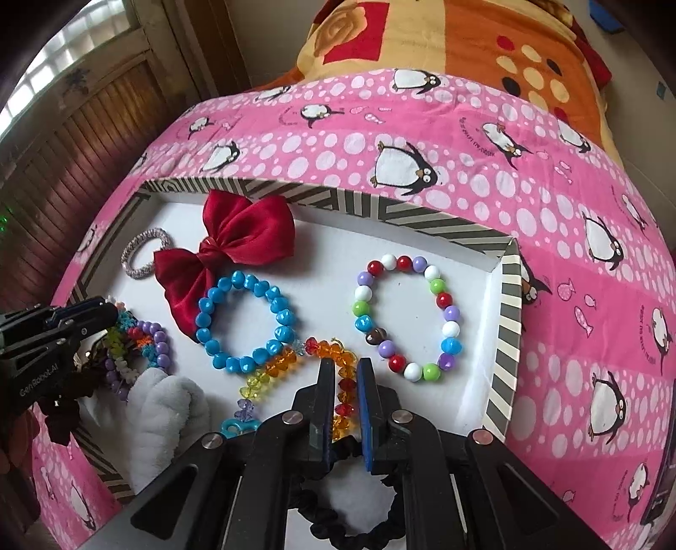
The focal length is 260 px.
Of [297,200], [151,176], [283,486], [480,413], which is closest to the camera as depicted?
[283,486]

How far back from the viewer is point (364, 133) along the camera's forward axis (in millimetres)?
198

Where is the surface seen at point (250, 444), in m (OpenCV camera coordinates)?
(-0.028, 0.044, 0.069)

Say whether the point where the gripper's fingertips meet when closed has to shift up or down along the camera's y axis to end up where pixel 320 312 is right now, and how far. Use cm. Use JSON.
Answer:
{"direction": "up", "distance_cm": 3.0}

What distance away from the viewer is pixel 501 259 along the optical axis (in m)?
0.130

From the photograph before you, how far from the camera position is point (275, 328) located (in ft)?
0.485

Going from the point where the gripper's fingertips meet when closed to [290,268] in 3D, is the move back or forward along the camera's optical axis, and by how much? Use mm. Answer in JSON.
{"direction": "forward", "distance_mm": 34}

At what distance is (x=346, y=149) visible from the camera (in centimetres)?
19.8

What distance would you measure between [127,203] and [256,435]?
0.866ft

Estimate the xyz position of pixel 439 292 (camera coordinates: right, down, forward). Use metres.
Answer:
(0.057, -0.004, 0.141)

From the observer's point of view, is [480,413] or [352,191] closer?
[480,413]

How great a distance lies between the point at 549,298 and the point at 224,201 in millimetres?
237

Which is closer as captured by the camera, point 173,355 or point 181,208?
point 173,355

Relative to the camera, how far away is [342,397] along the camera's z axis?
12.2 cm

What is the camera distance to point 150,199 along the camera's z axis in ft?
0.687

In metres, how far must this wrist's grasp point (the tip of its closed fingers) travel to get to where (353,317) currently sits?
0.032

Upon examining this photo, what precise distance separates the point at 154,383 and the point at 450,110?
0.324m

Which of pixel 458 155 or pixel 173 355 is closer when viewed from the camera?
pixel 173 355

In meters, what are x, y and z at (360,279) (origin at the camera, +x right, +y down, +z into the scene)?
(0.012, -0.012, 0.149)

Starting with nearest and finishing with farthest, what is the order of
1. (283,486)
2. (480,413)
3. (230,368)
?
(283,486) → (480,413) → (230,368)

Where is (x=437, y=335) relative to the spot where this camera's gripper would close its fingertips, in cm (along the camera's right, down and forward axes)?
(5.3, -1.7, 0.6)

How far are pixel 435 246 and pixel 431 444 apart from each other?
0.117 m

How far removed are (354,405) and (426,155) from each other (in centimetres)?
19.3

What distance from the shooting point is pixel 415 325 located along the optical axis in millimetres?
139

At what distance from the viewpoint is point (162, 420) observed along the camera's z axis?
0.310ft

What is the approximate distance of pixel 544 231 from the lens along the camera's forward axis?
15.1 cm

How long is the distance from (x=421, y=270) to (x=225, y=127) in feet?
0.983
